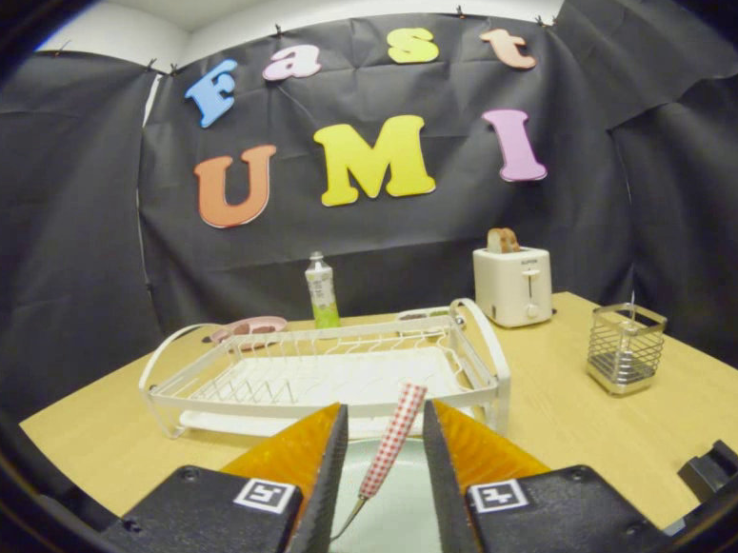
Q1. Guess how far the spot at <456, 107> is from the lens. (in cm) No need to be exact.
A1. about 87 centimeters

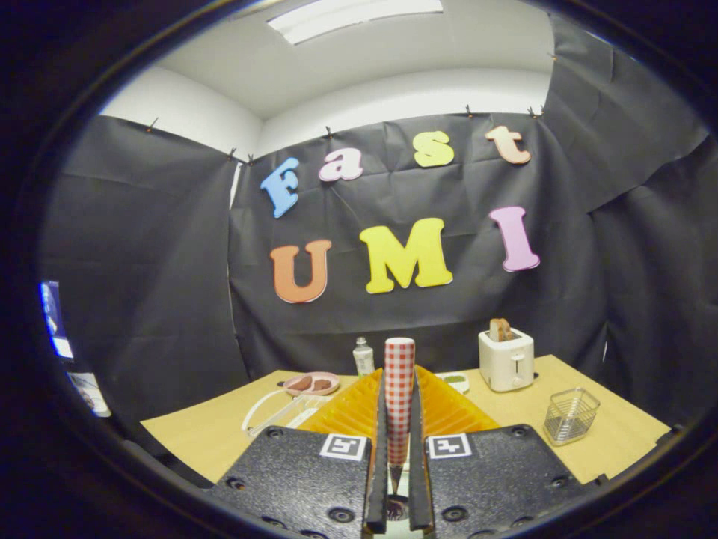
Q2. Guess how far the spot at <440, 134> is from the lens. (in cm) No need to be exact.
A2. about 105 centimeters

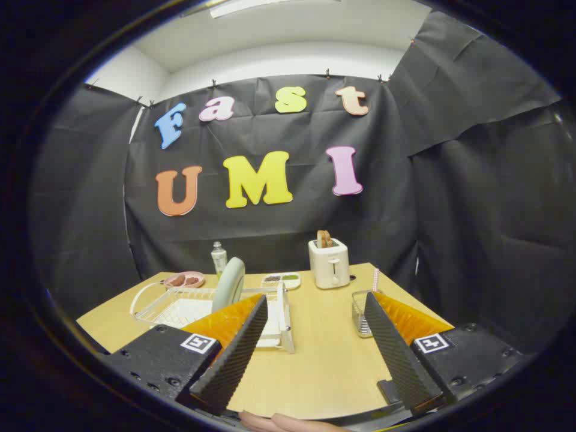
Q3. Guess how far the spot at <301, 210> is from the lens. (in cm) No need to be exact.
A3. about 101 centimeters

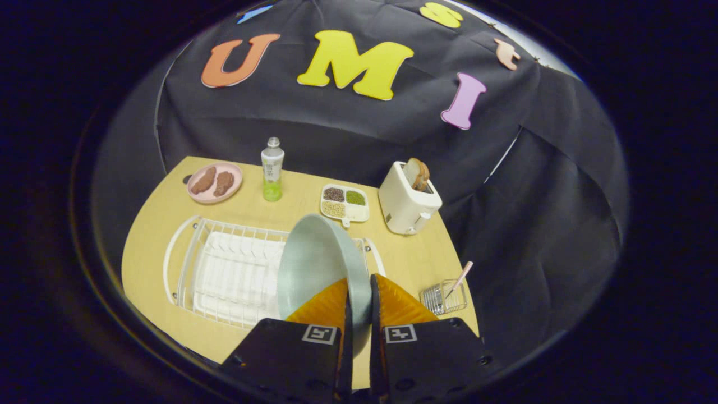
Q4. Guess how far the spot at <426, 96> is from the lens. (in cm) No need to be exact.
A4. about 58 centimeters

